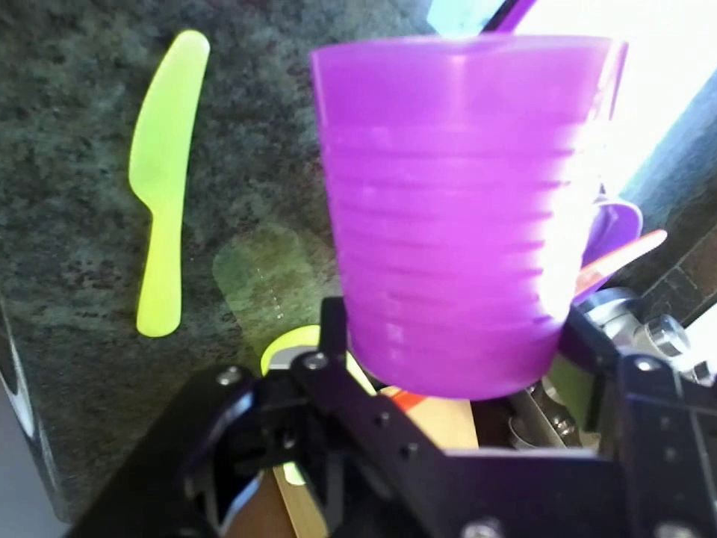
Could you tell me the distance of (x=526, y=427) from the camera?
59.8 centimetres

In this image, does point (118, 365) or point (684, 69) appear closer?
point (118, 365)

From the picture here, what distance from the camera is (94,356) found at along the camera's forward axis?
12.03 inches

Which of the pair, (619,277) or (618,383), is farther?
(619,277)

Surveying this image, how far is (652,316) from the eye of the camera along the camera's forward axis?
628mm

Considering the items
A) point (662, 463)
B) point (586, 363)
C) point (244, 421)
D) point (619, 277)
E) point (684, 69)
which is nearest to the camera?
point (662, 463)

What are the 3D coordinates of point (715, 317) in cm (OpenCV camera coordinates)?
(36.0, 5.0, 56.5)

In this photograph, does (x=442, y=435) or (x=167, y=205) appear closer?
(x=167, y=205)

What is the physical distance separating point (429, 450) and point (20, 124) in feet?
0.600

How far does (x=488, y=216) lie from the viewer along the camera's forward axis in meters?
0.115

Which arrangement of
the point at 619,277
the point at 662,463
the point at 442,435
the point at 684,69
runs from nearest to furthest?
the point at 662,463 → the point at 684,69 → the point at 442,435 → the point at 619,277

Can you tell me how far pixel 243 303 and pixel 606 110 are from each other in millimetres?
252

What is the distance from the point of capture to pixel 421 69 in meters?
0.101

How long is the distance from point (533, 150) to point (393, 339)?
2.21 inches

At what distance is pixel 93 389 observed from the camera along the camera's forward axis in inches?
12.95

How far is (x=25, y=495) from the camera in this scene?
509 millimetres

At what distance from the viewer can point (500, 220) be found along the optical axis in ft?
0.380

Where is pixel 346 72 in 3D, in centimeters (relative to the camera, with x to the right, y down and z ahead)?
(-0.3, -3.9, 11.0)

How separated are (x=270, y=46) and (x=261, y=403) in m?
0.147

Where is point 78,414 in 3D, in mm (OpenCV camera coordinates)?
(-178, 92, 342)

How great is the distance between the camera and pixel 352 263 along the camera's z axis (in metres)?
0.137

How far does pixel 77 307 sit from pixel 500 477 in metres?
0.243

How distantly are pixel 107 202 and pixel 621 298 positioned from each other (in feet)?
1.852
